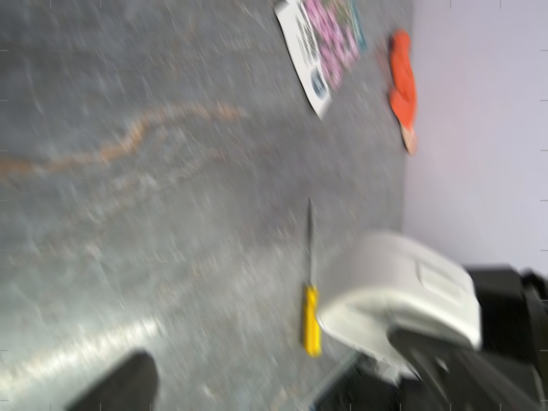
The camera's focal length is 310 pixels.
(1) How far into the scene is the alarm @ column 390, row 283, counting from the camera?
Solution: About 0.148 m from the camera.
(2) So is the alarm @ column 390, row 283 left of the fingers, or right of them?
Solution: Right, as far as I can tell.
